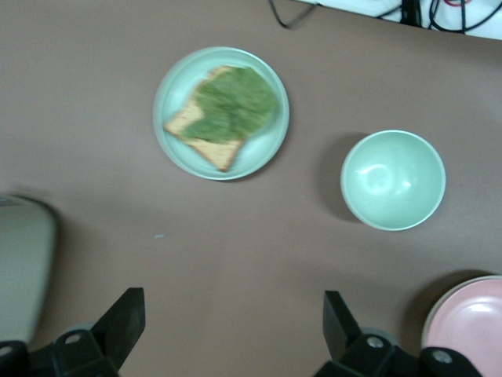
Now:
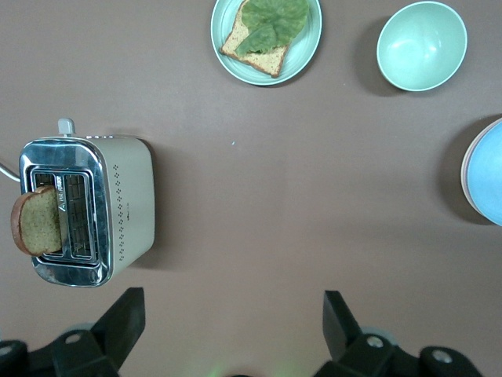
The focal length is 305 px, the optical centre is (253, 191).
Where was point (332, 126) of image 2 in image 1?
[281, 243]
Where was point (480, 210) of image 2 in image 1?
out of view
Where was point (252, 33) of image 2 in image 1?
[206, 117]
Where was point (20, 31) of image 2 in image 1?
out of view
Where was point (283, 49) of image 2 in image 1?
[238, 143]
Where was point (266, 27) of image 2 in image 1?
[221, 114]
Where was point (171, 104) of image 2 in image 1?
[95, 174]
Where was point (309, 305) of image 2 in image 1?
out of view
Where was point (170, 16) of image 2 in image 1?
[118, 76]
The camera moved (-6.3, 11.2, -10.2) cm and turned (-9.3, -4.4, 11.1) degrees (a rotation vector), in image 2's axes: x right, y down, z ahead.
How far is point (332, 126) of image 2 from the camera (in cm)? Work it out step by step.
Same point in image 1: (281, 243)
Lens distortion: small
Corrected for the turn = (281, 243) rotated by (9.3, 4.4, -11.1) degrees = (309, 185)
Shift in y = 185 − 126 = 59 px
Pixels from centre = 185 − 191 = -6 px
Depth = (focal length × move down − pixels from centre × move ahead) / shift = (305 × 11.2 − (-6) × (-10.2)) / 59 = (3416 − 61.2) / 59 = 3354.8 / 59 = 56.9 cm
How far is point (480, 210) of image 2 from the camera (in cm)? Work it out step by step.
Same point in image 1: out of view, so can't triangulate
Depth by eye ≈ 51.8 cm
